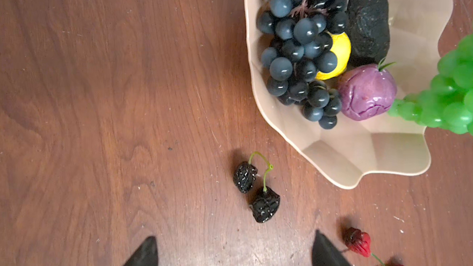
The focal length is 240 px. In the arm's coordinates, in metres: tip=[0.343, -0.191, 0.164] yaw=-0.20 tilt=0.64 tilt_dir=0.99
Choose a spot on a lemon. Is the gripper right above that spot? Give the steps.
Lemon: pixel (341, 41)
Where the gripper would land: (193, 182)
Error right in the picture ≈ 0.130 m
Error up in the picture ≈ 0.126 m
Picture right, in the arm's axes = (cos(yaw), sin(yaw)) = (cos(-0.20), sin(-0.20)) = (0.980, -0.199)
Picture up, in the arm's axes = (-sin(yaw), cos(yaw)) = (0.199, 0.980)
Move = error right × picture right + error up × picture up = 0.130 × (0.980, -0.199) + 0.126 × (0.199, 0.980) = (0.152, 0.098) m
Goal = tip + move = (0.343, -0.191) + (0.152, 0.098) = (0.495, -0.093) m
Length of the move = √(0.152² + 0.098²) = 0.181 m
Lined up (within 0.02 m)? 0.181 ≥ 0.02, so no
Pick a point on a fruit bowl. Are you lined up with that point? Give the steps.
Fruit bowl: pixel (380, 143)
Where the gripper would land: (193, 182)
Error right in the picture ≈ 0.188 m
Error up in the picture ≈ 0.034 m
Picture right, in the arm's axes = (cos(yaw), sin(yaw)) = (cos(-0.20), sin(-0.20)) = (0.980, -0.199)
Picture up, in the arm's axes = (-sin(yaw), cos(yaw)) = (0.199, 0.980)
Move = error right × picture right + error up × picture up = 0.188 × (0.980, -0.199) + 0.034 × (0.199, 0.980) = (0.191, -0.004) m
Goal = tip + move = (0.343, -0.191) + (0.191, -0.004) = (0.534, -0.195) m
Length of the move = √(0.191² + (-0.004)²) = 0.191 m
Lined up (within 0.02 m)? 0.191 ≥ 0.02, so no
